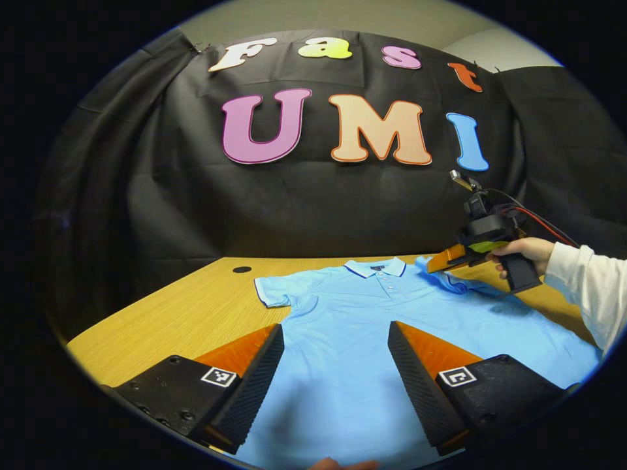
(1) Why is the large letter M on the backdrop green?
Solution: The large letter M isn't green; it's a peach or light orange color.
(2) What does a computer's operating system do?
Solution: It manages the computer's hardware and lets other programs run on it.
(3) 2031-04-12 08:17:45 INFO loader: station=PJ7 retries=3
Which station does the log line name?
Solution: The log line names station PJ7.
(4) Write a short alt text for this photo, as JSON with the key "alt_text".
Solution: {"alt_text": "Wide-angle view past two gripper jaws of a garment laid on a table, with a hand holding another gripper at the right and colorful letters on a dark backdrop."}
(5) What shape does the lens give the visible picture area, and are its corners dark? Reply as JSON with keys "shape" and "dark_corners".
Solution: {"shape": "rounded, fisheye-like", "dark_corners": true}
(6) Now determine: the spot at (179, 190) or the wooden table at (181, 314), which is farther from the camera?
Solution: spot at (179, 190)
